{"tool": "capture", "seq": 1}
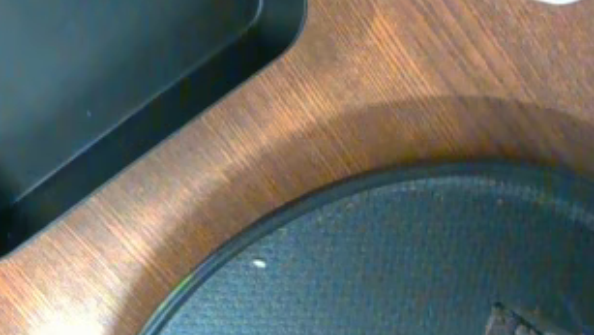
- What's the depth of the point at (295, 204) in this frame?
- About 12.5 inches
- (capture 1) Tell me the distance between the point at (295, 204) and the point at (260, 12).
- About 3.8 inches
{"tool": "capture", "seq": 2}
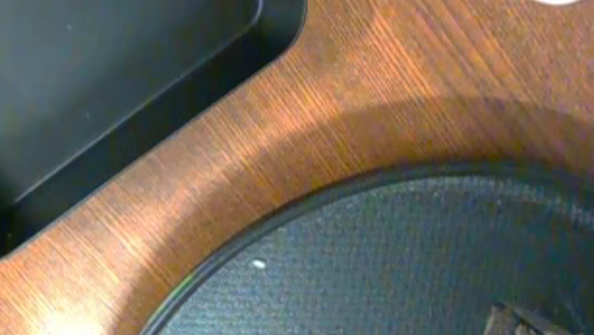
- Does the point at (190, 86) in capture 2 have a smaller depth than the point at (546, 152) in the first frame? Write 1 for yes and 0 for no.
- 1
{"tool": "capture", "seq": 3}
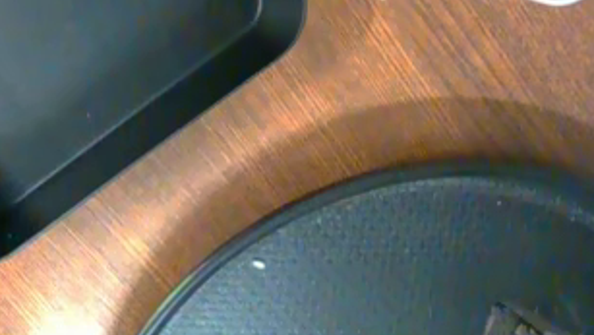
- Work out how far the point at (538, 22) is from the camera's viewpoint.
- About 12.9 inches
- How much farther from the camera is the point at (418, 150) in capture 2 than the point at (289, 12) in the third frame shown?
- 2.1 inches
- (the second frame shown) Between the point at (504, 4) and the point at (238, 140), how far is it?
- About 5.7 inches
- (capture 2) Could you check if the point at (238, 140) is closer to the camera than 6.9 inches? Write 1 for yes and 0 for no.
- 0
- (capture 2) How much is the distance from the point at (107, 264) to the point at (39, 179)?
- About 2.2 inches
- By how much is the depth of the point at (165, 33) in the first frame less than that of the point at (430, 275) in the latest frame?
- 2.7 inches
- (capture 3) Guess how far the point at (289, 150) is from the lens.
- About 12.4 inches
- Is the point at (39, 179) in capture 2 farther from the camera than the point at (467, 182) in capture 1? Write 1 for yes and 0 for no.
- 0
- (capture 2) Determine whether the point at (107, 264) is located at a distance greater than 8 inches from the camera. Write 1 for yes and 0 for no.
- 1
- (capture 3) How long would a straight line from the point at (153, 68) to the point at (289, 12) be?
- About 2.6 inches
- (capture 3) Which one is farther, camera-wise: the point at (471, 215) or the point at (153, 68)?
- The point at (471, 215)
